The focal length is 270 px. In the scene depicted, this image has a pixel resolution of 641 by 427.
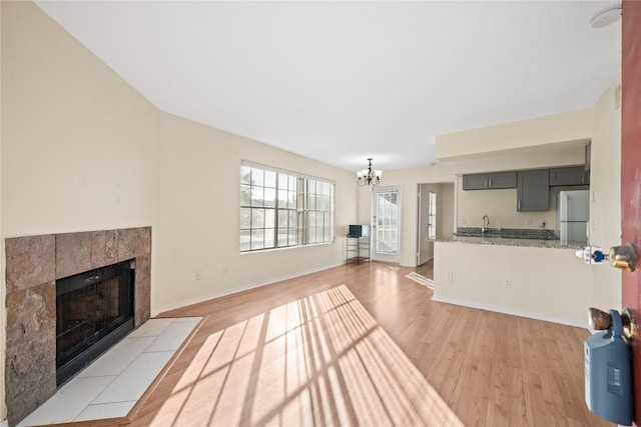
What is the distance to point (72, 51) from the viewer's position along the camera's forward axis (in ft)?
6.63

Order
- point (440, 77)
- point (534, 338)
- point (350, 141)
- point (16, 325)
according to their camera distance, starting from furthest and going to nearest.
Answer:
point (350, 141)
point (534, 338)
point (440, 77)
point (16, 325)

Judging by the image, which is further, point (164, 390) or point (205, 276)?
point (205, 276)

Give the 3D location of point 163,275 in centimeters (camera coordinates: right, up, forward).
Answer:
(-198, -78, 340)

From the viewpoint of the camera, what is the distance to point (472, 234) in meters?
5.39

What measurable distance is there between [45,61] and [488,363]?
13.5 feet

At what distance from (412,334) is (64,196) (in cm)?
334

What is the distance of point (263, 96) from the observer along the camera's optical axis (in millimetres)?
2848

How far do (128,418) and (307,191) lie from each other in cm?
466

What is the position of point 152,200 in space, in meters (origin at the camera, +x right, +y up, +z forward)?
(-2.01, 0.16, 3.23)

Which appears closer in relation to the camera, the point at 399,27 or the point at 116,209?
the point at 399,27

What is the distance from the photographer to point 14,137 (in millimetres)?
1637

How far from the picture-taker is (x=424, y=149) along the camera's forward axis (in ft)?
15.9

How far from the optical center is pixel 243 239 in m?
4.51

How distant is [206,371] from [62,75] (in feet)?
8.20

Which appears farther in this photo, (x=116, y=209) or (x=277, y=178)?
(x=277, y=178)

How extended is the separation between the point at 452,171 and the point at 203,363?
19.2 feet

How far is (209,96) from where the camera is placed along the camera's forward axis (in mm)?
2896

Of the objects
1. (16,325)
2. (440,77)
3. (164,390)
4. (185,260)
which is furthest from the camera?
(185,260)

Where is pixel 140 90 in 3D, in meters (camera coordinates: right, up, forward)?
(-1.89, 1.29, 2.83)

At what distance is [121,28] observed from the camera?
1.88 meters

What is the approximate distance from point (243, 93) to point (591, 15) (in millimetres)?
2730

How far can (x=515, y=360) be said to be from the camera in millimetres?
2414
